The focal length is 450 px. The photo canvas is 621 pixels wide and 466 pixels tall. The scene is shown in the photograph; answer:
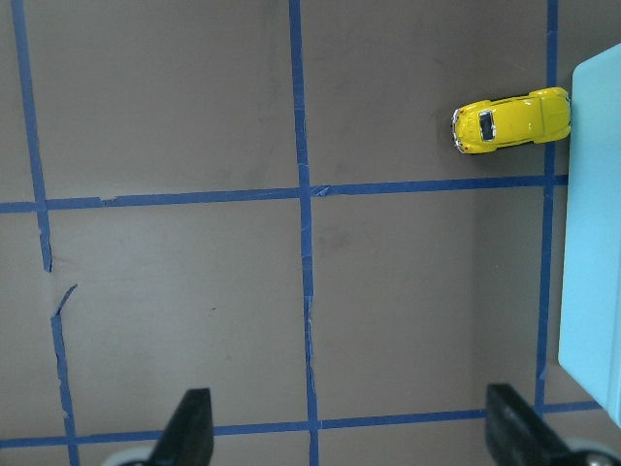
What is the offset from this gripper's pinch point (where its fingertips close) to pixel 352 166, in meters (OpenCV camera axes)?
(0.024, -0.120, 0.264)

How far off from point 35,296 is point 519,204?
1.564 feet

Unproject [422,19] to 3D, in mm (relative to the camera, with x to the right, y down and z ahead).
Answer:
(96, -191, 406)

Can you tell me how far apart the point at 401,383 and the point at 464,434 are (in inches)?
3.60

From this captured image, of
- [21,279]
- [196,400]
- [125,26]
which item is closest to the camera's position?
[196,400]

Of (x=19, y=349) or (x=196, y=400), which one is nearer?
(x=196, y=400)

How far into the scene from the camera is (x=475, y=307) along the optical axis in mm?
451

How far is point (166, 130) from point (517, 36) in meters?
0.335

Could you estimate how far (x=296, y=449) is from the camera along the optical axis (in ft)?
1.534

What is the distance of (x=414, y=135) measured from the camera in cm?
42.3

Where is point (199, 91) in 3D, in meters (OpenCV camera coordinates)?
(-0.106, -0.125, 0.407)

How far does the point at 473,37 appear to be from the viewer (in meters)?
0.411

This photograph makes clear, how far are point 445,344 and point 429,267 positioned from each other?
0.083m

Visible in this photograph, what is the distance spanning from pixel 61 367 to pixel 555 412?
51.0cm

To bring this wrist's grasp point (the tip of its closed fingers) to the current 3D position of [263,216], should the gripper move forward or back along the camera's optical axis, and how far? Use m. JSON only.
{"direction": "forward", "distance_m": 0.268}

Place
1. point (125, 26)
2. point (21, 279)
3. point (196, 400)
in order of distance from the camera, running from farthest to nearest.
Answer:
point (21, 279), point (125, 26), point (196, 400)

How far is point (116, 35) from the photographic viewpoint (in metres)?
0.396

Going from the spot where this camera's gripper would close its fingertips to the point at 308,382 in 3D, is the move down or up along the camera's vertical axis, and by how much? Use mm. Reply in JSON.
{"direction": "down", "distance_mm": 96}

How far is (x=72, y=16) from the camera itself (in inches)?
15.42

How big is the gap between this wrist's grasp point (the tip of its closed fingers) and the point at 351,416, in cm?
33.3

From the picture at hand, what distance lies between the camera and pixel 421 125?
0.422m

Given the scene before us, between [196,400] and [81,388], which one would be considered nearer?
[196,400]

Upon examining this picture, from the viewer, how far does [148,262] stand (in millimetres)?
429

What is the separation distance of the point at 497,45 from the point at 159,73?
1.016 feet

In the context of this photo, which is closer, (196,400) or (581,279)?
(196,400)

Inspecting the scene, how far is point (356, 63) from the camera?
40.9 cm

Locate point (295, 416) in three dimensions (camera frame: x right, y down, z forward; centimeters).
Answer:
(-2.2, 19.3, 46.1)
